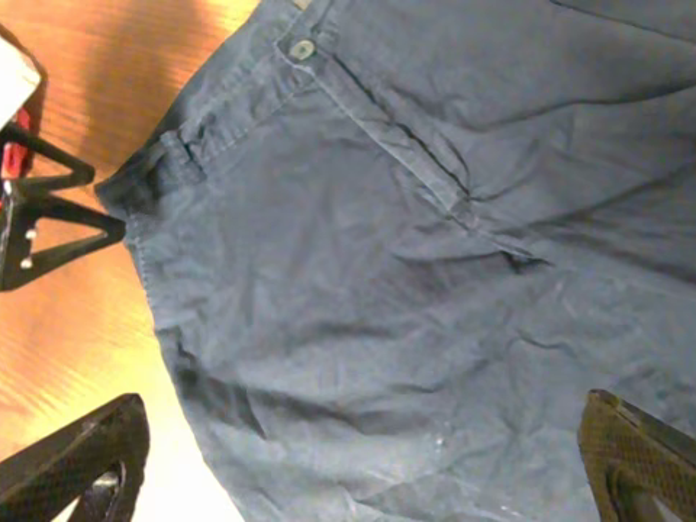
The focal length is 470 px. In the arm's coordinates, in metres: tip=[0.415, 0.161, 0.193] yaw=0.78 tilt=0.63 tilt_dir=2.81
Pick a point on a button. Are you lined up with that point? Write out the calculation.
Button: pixel (299, 50)
Spot straight below the gripper: (464, 358)
Error right in the image: about -0.111 m
Error up in the image: about 0.216 m
Image right, in the arm's axes = (cos(yaw), sin(yaw)) = (cos(0.78), sin(0.78)) = (0.711, 0.703)
Image up, in the arm's axes = (-sin(yaw), cos(yaw)) = (-0.703, 0.711)
Move = error right * image right + error up * image up = -0.111 * (0.711, 0.703) + 0.216 * (-0.703, 0.711) = (-0.231, 0.076) m
Goal = tip + move = (0.415, 0.161) + (-0.231, 0.076) = (0.184, 0.237) m
Length of the move = sqrt((-0.231)^2 + 0.076^2) = 0.243 m
Lined up (within 0.02 m)? 0.243 >= 0.02, so no
